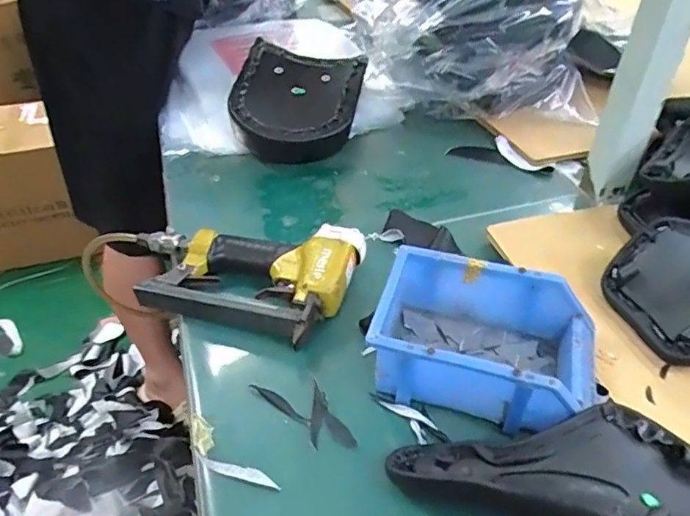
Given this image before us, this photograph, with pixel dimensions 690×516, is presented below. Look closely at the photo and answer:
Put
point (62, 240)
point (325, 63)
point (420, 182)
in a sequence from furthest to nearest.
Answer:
point (62, 240)
point (325, 63)
point (420, 182)

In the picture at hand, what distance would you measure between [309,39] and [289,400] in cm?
95.7

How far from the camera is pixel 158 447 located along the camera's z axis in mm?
1098

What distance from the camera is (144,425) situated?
3.794 ft

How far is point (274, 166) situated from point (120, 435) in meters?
0.703

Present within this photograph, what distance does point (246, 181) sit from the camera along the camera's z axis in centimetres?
71.7

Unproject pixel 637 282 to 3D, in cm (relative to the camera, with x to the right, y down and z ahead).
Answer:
(27.1, 2.3, 50.8)

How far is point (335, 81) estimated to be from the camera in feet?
2.644

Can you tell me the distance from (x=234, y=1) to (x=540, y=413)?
978 millimetres

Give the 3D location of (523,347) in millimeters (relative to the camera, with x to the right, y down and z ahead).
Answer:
(162, 82, 497)

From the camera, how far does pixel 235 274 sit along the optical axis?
56.3 centimetres

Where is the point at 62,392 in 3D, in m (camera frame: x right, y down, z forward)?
(-0.689, 0.329, 1.336)

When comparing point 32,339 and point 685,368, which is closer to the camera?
point 685,368

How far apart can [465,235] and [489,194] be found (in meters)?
0.083

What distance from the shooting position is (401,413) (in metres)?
0.452

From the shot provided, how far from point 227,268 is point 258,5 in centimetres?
77.7

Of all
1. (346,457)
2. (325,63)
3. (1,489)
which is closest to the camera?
(346,457)

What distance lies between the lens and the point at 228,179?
72.6 centimetres

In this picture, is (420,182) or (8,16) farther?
(8,16)

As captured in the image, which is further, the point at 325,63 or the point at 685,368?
the point at 325,63

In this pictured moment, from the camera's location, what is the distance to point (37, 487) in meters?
1.044

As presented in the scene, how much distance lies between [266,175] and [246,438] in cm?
38.4

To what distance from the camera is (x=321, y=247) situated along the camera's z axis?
54.6 cm
